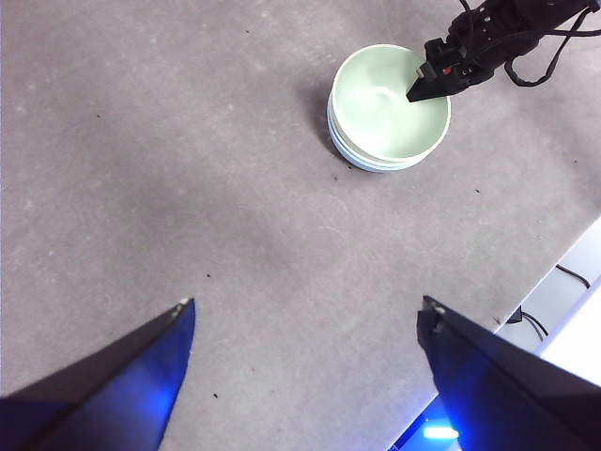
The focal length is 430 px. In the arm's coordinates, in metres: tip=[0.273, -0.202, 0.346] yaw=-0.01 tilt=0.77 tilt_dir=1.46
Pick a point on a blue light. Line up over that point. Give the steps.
Blue light: at (437, 432)
Going straight down, the gripper lands at: (280, 379)
Error right in the image ≈ 0.011 m
Error up in the image ≈ -0.030 m
Image right, in the arm's axes = (cos(yaw), sin(yaw)) = (cos(-0.01), sin(-0.01)) = (1.000, -0.010)
Image up, in the arm's axes = (-sin(yaw), cos(yaw)) = (0.010, 1.000)
Move = error right × image right + error up × image up = 0.011 × (1.000, -0.010) + (-0.030) × (0.010, 1.000) = (0.011, -0.030) m
Goal = tip + move = (0.273, -0.202) + (0.011, -0.030) = (0.284, -0.232) m
Length of the move = √(0.011² + (-0.030)²) = 0.032 m
Lined up before the move (within 0.02 m)? 0.032 ≥ 0.02, so no
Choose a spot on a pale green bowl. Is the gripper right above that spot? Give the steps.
Pale green bowl: at (389, 129)
Going straight down, the gripper lands at: (280, 379)
Error right in the image ≈ 0.131 m
Error up in the image ≈ 0.293 m
Image right, in the arm's axes = (cos(yaw), sin(yaw)) = (cos(-0.01), sin(-0.01)) = (1.000, -0.010)
Image up, in the arm's axes = (-sin(yaw), cos(yaw)) = (0.010, 1.000)
Move = error right × image right + error up × image up = 0.131 × (1.000, -0.010) + 0.293 × (0.010, 1.000) = (0.134, 0.292) m
Goal = tip + move = (0.273, -0.202) + (0.134, 0.292) = (0.407, 0.090) m
Length of the move = √(0.134² + 0.292²) = 0.321 m
Lined up (within 0.02 m)? 0.321 ≥ 0.02, so no
